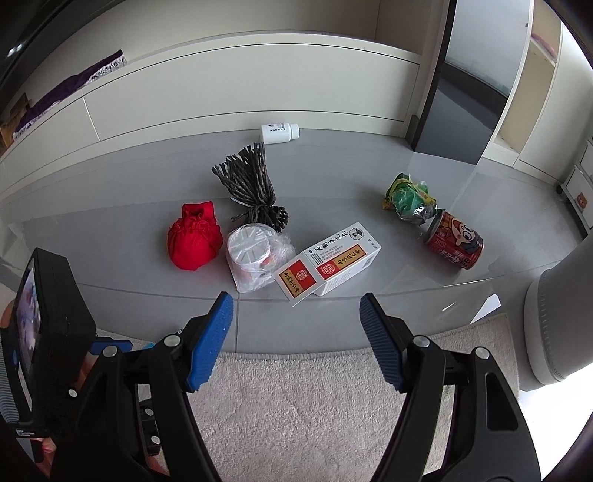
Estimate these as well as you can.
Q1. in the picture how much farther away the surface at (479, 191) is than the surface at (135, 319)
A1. 19.1 centimetres.

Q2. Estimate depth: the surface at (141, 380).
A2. 5.6 centimetres.

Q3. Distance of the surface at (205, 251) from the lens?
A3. 26.6 centimetres.

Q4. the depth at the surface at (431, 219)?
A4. 35.9 centimetres.

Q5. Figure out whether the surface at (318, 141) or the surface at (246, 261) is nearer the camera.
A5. The surface at (246, 261).

